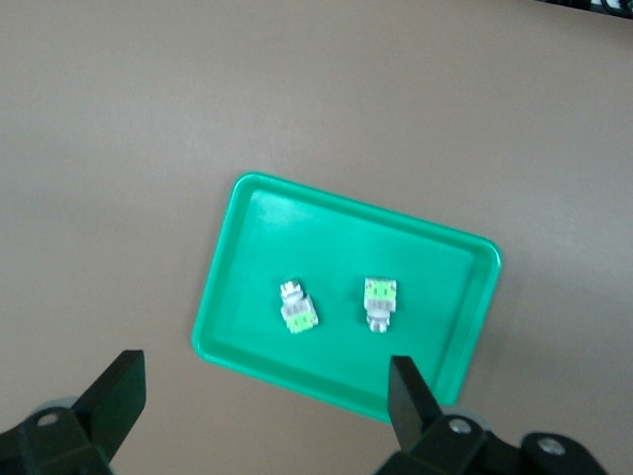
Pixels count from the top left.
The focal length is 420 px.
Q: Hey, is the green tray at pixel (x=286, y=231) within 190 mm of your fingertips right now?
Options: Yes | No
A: No
